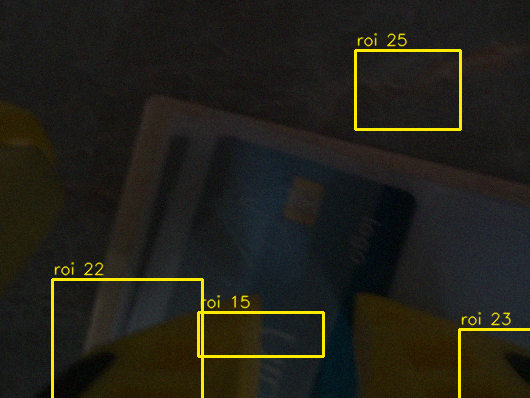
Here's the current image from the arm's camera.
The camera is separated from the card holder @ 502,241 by 8.4 centimeters.
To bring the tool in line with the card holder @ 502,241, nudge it right.
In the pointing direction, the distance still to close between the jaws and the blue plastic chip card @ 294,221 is 1.4 centimeters.
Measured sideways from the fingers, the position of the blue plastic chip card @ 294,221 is 0.4 centimeters left.
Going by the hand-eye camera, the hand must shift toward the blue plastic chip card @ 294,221 up.
